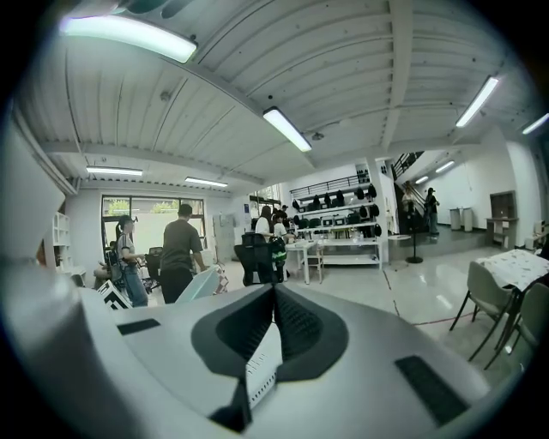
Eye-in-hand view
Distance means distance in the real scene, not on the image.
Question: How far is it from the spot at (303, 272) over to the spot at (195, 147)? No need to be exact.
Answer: 12 feet.

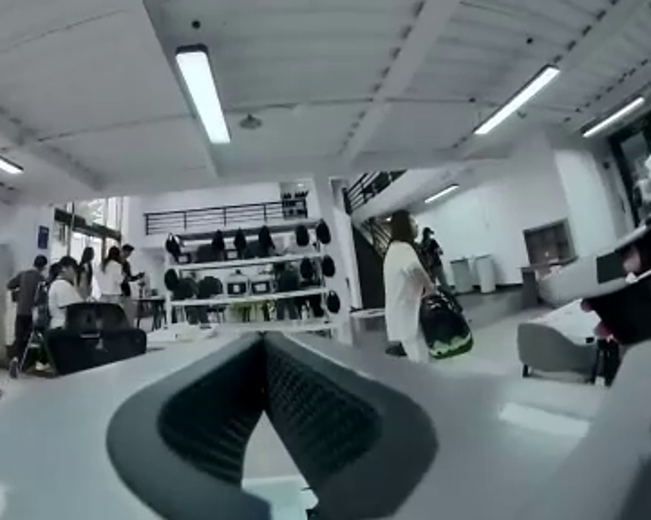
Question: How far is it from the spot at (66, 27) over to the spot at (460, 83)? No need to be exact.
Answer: 12 feet.

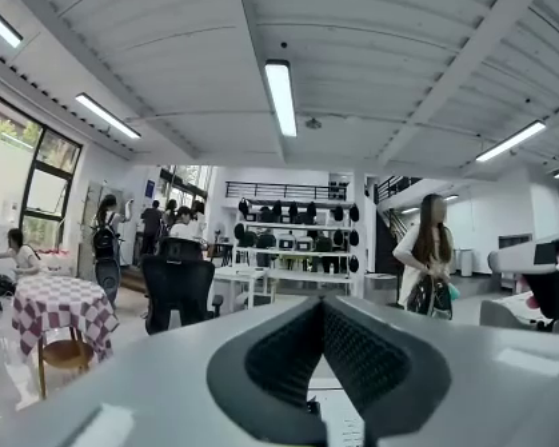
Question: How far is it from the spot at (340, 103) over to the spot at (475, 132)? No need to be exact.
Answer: 8 feet.

